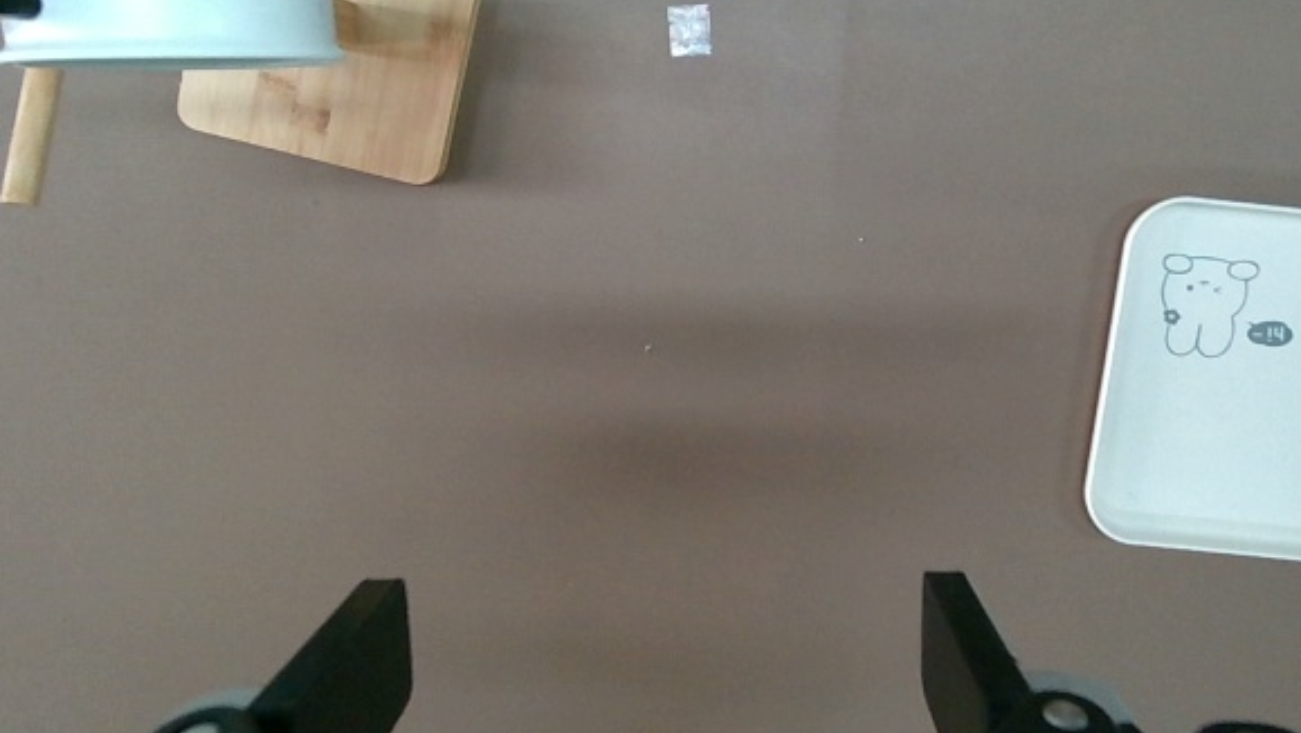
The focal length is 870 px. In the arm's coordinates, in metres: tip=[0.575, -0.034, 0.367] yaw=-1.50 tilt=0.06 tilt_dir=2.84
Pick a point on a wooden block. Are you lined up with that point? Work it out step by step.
Wooden block: at (371, 111)
Spot straight below the gripper: (723, 278)
Error right in the image ≈ -0.206 m
Error up in the image ≈ 0.105 m
Image right, in the arm's axes = (cos(yaw), sin(yaw)) = (cos(-1.50), sin(-1.50)) = (0.071, -0.997)
Image up, in the arm's axes = (-sin(yaw), cos(yaw)) = (0.997, 0.071)
Move = error right × image right + error up × image up = -0.206 × (0.071, -0.997) + 0.105 × (0.997, 0.071) = (0.090, 0.213) m
New position = tip + move = (0.575, -0.034) + (0.090, 0.213) = (0.665, 0.179) m
Distance to move = √(0.090² + 0.213²) = 0.231 m
Lined up (within 0.02 m)? 0.231 ≥ 0.02, so no
